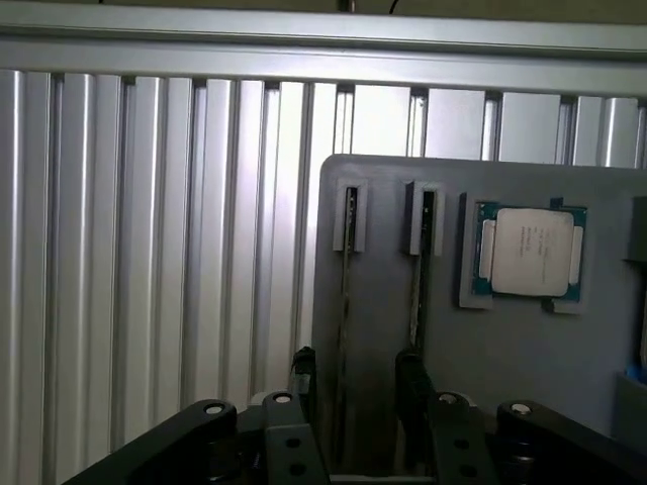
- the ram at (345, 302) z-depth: 0.206 metres
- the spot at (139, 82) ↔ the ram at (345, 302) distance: 0.165 metres
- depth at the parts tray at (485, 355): 0.208 metres
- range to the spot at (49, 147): 0.221 metres
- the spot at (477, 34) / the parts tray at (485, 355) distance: 0.169 metres
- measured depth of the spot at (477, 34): 0.208 metres
